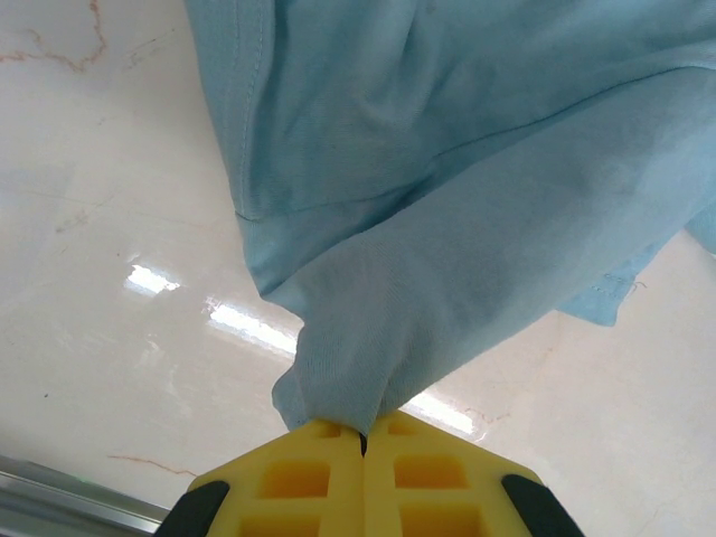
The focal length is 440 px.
Prompt: The point at (111, 115) — depth in mm? Roughly is fine.
Response: 144 mm.

Prompt: Which is further into the scene, the t-shirt at (448, 168) or the point at (638, 486)?
Response: The point at (638, 486).

Prompt: What's the range from the camera to the point at (568, 401) in mm? Roughly is fine.
Response: 200 mm.

Prompt: Which would the camera see as farther away: the point at (310, 106) or the point at (66, 440)?
Response: The point at (66, 440).

Prompt: What is the depth value of the point at (445, 123) in mm? Roughly is fine.
Response: 157 mm.

Prompt: What's the range from the camera to the point at (279, 73) in mm? Roughly is fine.
Response: 142 mm.

Prompt: I'm wondering how far the t-shirt at (448, 168) is from the point at (111, 115). Measure in mm. Roughly is fine.
Response: 116 mm.

